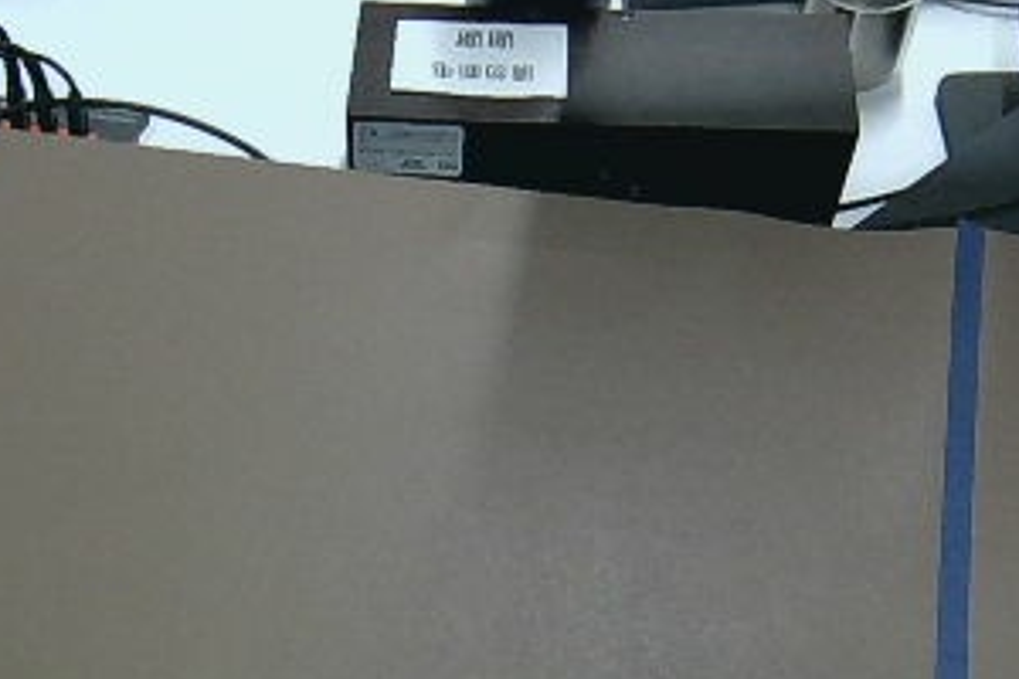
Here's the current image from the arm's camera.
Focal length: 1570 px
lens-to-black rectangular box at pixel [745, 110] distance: 691 mm.
